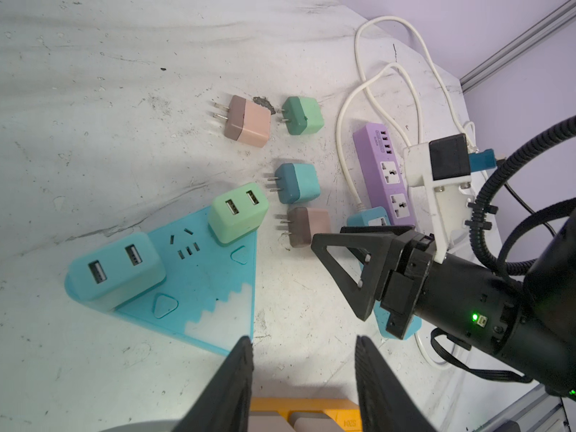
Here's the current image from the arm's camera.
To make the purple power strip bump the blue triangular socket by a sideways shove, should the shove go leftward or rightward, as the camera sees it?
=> leftward
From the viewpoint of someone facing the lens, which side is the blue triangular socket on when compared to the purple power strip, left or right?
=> right
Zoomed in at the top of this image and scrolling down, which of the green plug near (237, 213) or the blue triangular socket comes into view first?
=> the green plug
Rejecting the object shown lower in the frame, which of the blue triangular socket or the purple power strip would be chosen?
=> the purple power strip
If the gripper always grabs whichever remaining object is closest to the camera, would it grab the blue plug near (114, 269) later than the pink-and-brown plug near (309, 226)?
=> no
